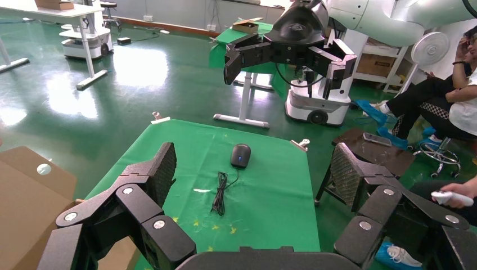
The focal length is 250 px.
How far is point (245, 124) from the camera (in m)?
2.40
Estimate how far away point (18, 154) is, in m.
0.51
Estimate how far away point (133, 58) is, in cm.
356.3
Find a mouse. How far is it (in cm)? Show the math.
Pixel: (242, 151)
Opposite edges: (231, 153), (249, 158)
Size in pixels = sqrt((249 - 231)^2 + (158 - 153)^2) = 19 px
Actual size ≈ 5.6 cm
Distance = focal length * actual size / size in pixels = 250 * 5.6 / 19 = 73.7 cm
